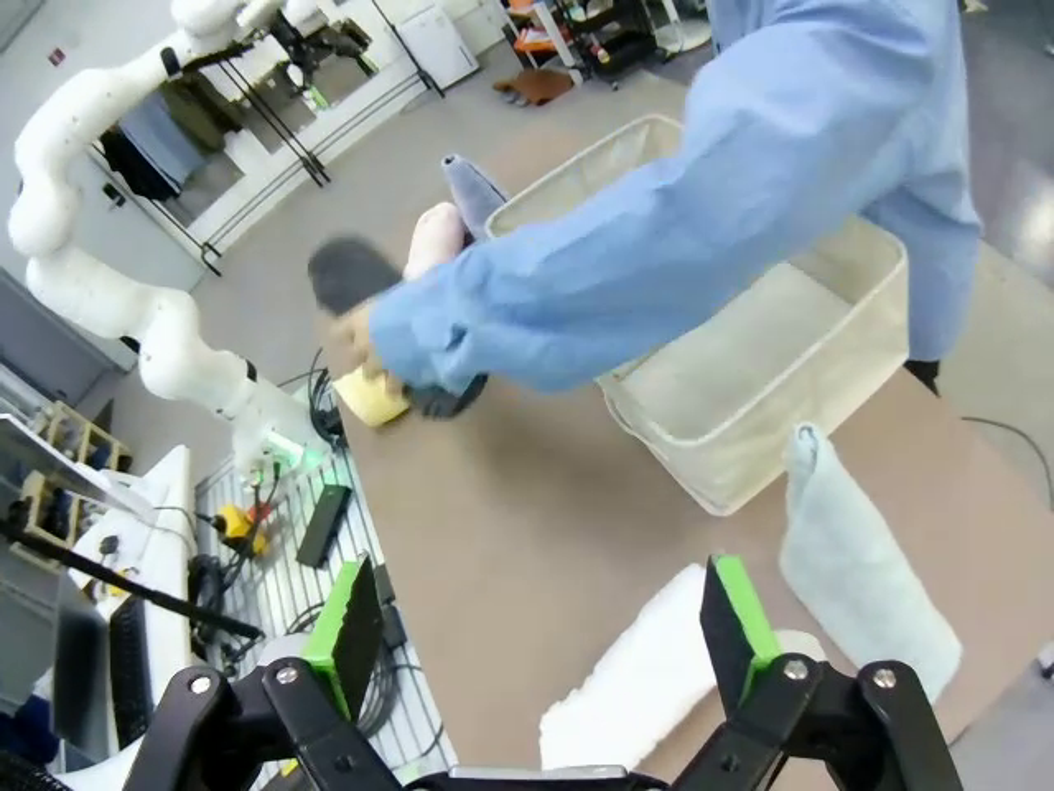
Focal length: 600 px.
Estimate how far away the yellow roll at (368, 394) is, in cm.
83.2
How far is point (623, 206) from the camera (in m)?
0.37
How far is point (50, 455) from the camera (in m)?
0.79
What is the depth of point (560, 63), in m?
3.14
